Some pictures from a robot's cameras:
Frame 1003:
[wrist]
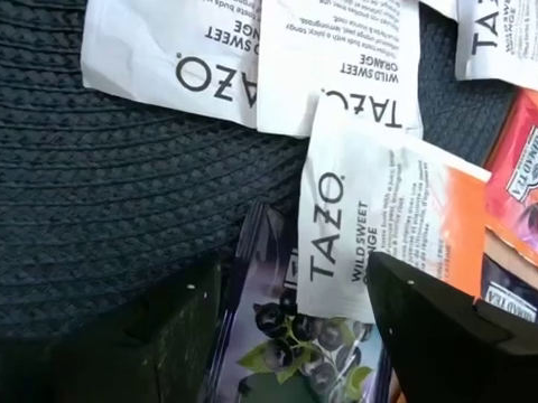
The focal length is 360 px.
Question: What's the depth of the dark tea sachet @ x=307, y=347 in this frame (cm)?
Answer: approx. 11.0 cm

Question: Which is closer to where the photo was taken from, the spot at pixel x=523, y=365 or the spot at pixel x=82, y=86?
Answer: the spot at pixel x=523, y=365

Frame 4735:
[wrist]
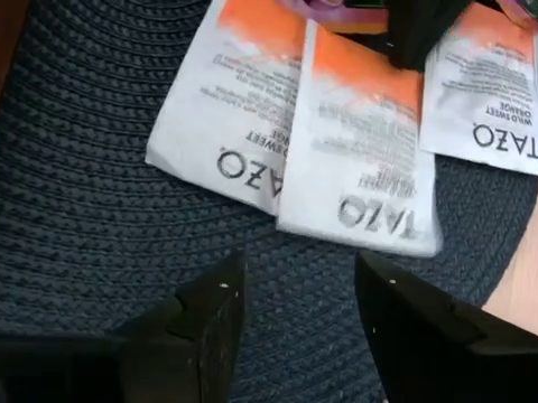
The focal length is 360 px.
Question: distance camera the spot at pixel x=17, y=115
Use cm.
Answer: approx. 11.6 cm

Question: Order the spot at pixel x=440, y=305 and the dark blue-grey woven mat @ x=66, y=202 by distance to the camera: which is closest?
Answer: the spot at pixel x=440, y=305

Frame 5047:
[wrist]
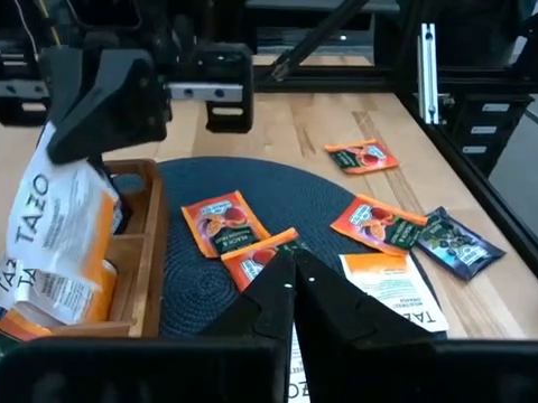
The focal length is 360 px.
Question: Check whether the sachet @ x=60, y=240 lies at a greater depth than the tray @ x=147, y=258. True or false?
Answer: false

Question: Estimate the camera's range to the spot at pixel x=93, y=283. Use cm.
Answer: approx. 21.3 cm

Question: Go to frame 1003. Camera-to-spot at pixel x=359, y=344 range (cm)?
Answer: approx. 11.7 cm

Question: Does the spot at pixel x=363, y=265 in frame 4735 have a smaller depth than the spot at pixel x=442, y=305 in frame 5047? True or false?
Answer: true

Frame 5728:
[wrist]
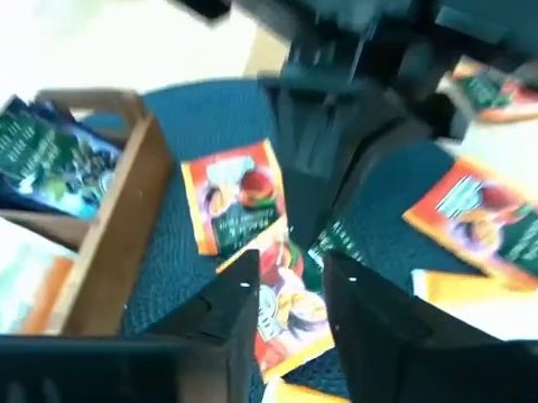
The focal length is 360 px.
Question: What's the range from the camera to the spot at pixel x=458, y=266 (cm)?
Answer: approx. 20.2 cm

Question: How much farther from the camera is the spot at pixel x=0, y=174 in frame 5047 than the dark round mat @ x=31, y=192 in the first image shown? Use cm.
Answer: 32.1 cm

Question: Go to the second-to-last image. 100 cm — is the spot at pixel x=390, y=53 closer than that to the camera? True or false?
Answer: true

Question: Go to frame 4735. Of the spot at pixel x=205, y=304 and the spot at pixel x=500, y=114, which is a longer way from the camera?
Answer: the spot at pixel x=500, y=114

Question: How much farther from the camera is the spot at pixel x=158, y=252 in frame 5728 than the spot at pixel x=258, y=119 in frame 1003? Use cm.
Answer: 11.9 cm

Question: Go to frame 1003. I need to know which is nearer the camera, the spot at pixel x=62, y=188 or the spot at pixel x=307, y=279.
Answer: the spot at pixel x=62, y=188

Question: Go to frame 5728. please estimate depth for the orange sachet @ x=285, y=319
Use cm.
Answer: approx. 19.0 cm

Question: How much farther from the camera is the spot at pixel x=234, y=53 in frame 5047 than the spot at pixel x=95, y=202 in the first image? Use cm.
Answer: 12.4 cm

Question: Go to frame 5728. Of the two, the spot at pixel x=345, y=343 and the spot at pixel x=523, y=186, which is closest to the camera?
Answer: the spot at pixel x=345, y=343

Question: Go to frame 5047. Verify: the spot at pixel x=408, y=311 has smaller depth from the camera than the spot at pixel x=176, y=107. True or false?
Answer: true

